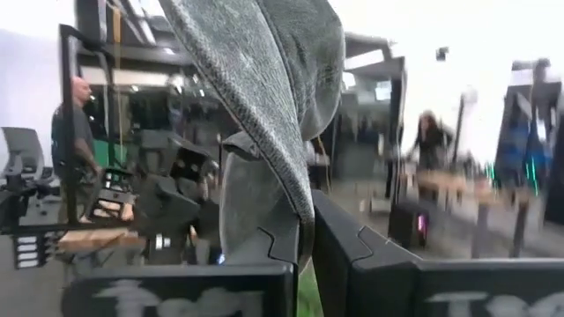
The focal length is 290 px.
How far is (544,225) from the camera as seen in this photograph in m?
3.186

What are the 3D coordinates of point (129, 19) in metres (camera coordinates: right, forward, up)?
(-1.485, 2.800, 1.344)

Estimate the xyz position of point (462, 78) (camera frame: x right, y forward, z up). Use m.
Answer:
(2.302, 3.610, 0.985)

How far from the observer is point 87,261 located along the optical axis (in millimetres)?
1456

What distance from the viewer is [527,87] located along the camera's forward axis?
3.253m

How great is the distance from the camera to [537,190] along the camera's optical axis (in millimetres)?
3198

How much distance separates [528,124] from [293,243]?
4.265 meters

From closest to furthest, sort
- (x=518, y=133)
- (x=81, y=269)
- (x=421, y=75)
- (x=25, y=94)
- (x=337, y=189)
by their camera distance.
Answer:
(x=81, y=269) → (x=25, y=94) → (x=518, y=133) → (x=421, y=75) → (x=337, y=189)

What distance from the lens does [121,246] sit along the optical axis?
1.430 m

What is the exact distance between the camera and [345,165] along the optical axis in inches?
175.20

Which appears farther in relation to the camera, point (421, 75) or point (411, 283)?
point (421, 75)

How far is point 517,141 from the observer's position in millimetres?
3284

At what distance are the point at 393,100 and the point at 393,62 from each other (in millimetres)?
548

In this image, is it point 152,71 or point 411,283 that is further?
point 152,71

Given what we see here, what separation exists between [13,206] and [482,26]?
465.5 centimetres

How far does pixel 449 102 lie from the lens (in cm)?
368.6
